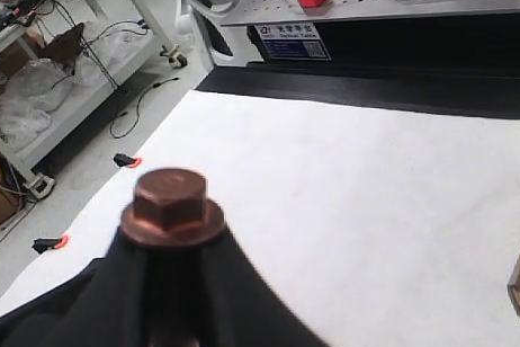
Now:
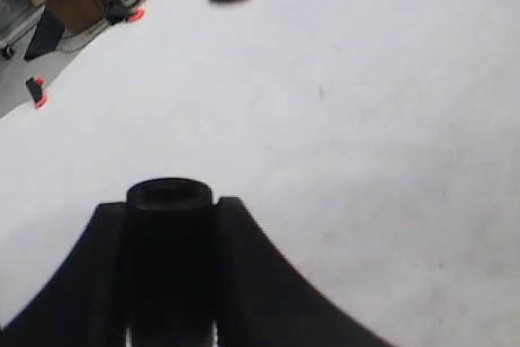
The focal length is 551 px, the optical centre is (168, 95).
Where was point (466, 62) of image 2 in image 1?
[320, 287]
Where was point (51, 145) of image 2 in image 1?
out of view
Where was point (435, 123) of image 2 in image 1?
hidden
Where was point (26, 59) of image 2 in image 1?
out of view
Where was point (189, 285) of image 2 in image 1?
moved
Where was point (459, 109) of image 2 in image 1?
[321, 330]
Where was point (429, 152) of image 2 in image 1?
out of view
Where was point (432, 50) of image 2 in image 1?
[297, 277]
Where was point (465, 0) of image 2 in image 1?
[313, 233]
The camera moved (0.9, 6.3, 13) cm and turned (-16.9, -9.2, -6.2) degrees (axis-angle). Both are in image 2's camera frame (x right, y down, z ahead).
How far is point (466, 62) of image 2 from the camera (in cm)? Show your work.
In image 1: (320, 287)
Lens distortion: small
Corrected for the turn = (320, 287) rotated by (16.9, 9.2, 6.2) degrees = (395, 142)
Disparity in y = 142 - 62 = 80 px
Pixels from centre = 142 - 95 = 47 px
Depth = (focal length * move down - pixels from centre * move ahead) / disparity = (551 * 6.3 - 47 * 13) / 80 = (3471.3 - 611) / 80 = 2860.3 / 80 = 35.8 cm
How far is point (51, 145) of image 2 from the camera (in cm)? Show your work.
In image 1: out of view, so can't triangulate
Depth by eye ≈ 58.3 cm
